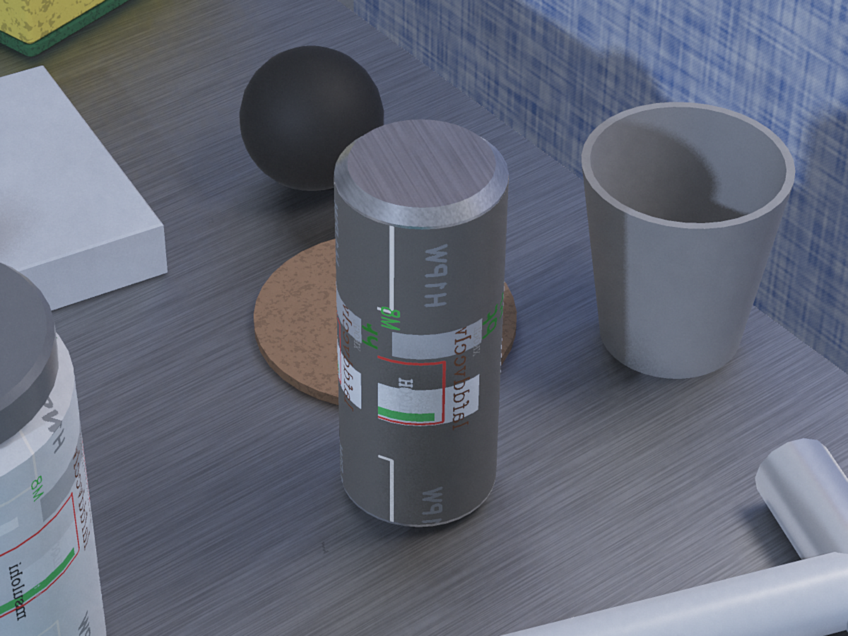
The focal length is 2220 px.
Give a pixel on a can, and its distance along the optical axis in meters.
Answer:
[420, 319], 0.676 meters

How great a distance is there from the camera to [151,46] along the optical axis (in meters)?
0.96

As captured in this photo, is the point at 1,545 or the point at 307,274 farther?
the point at 307,274

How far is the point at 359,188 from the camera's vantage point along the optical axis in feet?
2.17

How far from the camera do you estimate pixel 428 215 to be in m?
0.65

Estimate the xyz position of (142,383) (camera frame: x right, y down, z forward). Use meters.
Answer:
(-0.101, 0.023, 0.794)

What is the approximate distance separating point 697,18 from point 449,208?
0.46m

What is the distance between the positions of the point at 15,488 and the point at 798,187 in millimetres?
563

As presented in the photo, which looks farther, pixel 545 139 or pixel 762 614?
pixel 545 139

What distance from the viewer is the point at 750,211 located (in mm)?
797

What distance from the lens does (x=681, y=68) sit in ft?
3.62

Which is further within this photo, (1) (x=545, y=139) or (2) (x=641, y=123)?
(1) (x=545, y=139)

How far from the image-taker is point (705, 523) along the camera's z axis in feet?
2.44

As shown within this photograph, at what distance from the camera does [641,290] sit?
0.77 m

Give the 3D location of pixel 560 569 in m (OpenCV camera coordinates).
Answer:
(0.045, 0.082, 0.726)

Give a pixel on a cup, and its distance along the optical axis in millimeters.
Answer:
(673, 268), 755 millimeters

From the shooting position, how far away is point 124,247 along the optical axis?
82.2cm

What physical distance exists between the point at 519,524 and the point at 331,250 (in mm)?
156

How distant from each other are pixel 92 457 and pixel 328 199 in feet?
0.55
